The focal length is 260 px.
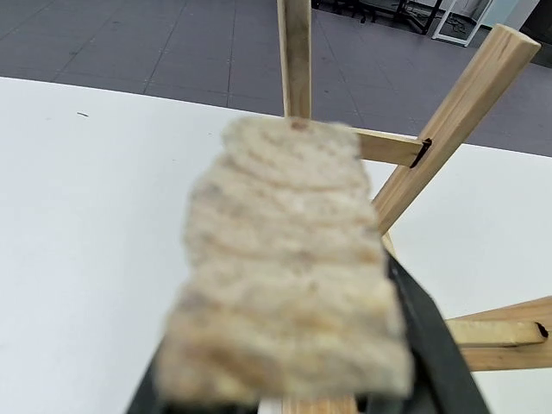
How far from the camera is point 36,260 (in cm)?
24.8

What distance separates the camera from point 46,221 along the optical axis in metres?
0.27

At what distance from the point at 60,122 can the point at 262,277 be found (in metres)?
0.44

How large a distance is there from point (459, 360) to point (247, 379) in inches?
1.72

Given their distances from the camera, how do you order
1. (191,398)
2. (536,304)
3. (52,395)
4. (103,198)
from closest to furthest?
(191,398), (536,304), (52,395), (103,198)

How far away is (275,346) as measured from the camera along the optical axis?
0.172 ft

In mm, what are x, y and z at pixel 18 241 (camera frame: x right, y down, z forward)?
(-261, 21, 254)

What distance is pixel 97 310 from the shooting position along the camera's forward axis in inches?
9.25

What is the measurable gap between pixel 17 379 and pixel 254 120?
0.28 m

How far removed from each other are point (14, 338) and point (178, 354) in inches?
10.41

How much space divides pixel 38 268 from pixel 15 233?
51 millimetres

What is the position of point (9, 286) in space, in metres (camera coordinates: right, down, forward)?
(-0.245, 0.059, 0.230)

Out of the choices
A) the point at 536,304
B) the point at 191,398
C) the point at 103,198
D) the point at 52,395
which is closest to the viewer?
the point at 191,398

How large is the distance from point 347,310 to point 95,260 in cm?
28.7

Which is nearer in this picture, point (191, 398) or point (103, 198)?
point (191, 398)

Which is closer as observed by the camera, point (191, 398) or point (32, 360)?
point (191, 398)

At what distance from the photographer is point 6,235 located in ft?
0.84

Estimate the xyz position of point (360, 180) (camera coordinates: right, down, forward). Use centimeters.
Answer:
(2.2, -1.2, 7.6)

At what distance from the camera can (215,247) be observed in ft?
0.21

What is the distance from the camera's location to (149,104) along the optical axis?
406 millimetres

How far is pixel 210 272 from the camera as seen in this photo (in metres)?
0.06

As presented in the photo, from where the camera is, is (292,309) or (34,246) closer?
(292,309)

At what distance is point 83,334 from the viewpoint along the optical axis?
0.22m
